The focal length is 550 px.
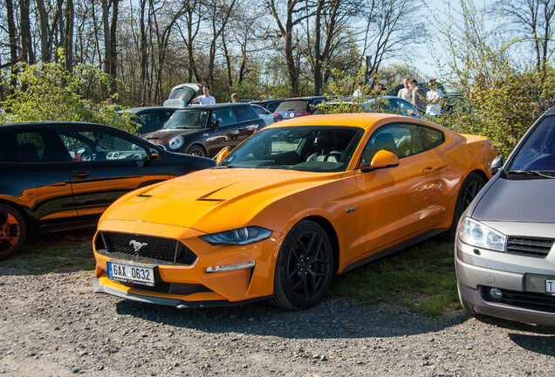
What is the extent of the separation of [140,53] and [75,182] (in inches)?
1264

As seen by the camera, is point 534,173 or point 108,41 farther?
point 108,41

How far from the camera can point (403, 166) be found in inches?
210

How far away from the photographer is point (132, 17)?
37.9 m

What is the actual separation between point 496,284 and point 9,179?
199 inches

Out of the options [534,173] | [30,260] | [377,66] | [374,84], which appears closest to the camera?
[534,173]

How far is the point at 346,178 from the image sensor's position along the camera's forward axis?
4.76 metres

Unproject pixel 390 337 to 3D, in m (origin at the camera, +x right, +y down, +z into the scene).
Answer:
(0.77, 1.02, 3.79)

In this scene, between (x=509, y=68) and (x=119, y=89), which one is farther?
(x=119, y=89)

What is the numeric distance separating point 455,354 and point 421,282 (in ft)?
4.89

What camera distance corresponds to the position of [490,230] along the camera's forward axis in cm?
361

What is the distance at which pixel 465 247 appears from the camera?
3719 millimetres

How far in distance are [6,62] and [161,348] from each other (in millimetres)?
19696

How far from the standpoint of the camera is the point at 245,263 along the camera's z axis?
12.8 feet

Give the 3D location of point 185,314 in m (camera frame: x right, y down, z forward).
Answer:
(-0.72, 0.99, 4.34)

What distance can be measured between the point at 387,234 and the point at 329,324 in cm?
129

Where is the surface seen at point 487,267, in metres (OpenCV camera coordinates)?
(1.34, 0.50, 3.53)

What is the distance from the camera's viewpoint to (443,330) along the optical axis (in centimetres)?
388

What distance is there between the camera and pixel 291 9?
33125 millimetres

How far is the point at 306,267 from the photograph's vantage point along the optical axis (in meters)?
4.29

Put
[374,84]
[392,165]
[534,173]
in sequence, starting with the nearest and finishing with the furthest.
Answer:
[534,173] < [392,165] < [374,84]

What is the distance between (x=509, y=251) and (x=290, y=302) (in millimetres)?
1589

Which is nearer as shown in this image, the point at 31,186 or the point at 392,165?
the point at 392,165
